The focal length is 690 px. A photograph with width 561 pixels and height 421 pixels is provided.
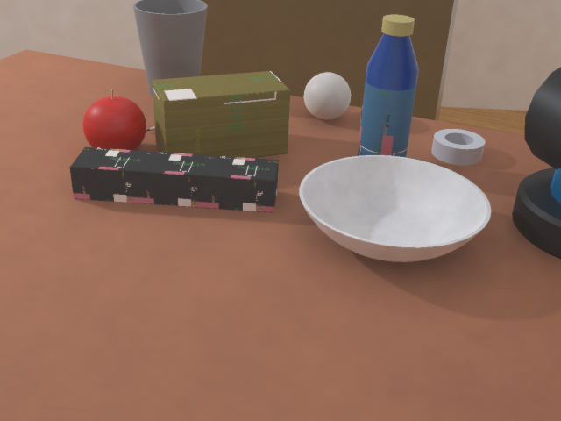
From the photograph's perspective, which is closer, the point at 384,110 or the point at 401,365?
the point at 401,365

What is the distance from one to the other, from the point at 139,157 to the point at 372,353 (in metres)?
0.304

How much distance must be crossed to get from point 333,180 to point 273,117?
0.397 feet

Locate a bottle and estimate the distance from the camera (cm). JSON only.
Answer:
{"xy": [389, 90], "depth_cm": 67.3}

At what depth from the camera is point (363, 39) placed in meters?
2.029

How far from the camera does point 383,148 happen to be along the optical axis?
70.3 centimetres

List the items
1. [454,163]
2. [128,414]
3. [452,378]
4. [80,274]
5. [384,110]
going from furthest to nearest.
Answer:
[454,163]
[384,110]
[80,274]
[452,378]
[128,414]

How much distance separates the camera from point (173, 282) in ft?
1.779

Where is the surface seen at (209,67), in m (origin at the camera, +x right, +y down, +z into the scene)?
(-0.231, -0.468, 2.258)

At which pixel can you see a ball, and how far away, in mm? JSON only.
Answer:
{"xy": [327, 96], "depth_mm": 807}

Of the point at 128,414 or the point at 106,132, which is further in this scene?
the point at 106,132

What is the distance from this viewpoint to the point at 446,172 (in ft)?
2.111

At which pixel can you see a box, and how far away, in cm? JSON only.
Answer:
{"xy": [175, 179], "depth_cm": 63.3}

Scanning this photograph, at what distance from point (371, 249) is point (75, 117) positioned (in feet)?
1.459

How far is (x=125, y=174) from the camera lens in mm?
634

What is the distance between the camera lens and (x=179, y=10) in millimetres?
894

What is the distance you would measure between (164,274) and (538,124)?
0.345 metres

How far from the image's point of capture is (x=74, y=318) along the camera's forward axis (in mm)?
500

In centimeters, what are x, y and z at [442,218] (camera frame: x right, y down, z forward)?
(14.7, 0.8, 62.6)

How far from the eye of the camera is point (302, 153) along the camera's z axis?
29.91 inches
